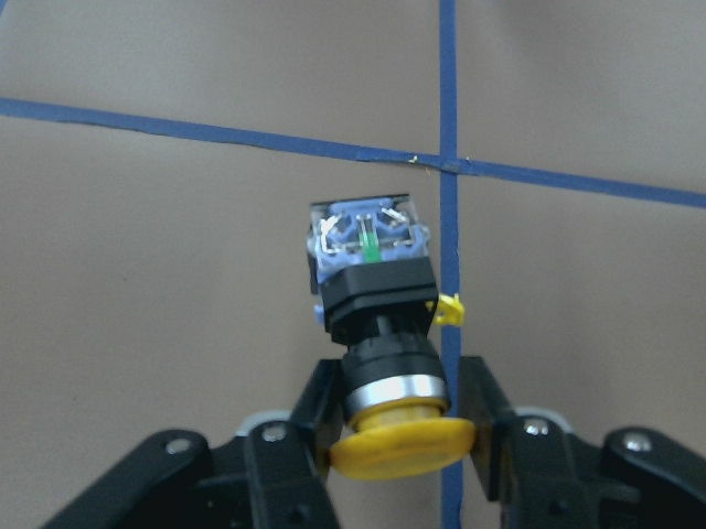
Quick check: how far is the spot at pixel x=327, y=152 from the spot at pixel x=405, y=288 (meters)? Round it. 0.14 m
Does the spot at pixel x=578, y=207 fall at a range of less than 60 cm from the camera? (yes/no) yes
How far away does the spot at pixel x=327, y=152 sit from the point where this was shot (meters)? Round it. 0.27 m
